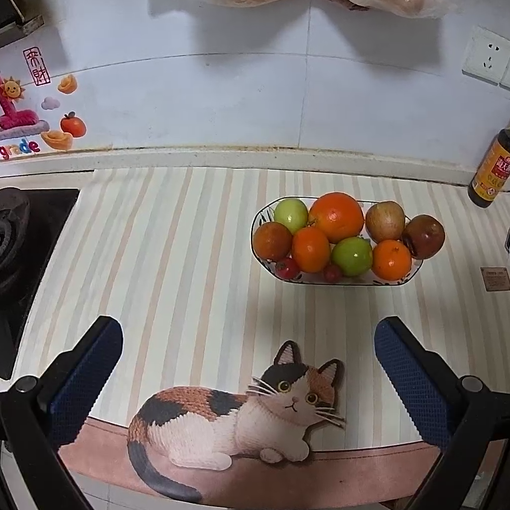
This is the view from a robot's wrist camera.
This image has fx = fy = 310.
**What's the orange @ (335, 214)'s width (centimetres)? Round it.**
8cm

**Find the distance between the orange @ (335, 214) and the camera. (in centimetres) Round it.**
41cm

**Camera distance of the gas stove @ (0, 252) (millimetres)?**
437mm

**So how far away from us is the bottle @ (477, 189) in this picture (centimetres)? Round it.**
49cm

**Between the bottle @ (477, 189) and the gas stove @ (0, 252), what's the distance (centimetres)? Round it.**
93cm

